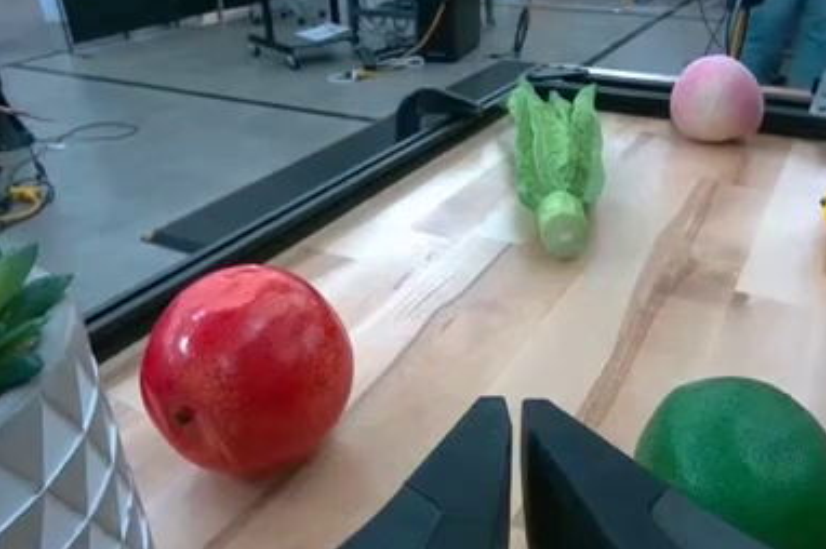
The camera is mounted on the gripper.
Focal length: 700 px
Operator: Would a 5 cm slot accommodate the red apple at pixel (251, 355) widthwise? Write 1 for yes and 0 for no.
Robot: 0
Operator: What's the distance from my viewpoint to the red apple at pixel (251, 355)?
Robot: Approximately 25.2 cm
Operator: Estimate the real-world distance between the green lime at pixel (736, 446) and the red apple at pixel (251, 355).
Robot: Approximately 16.5 cm
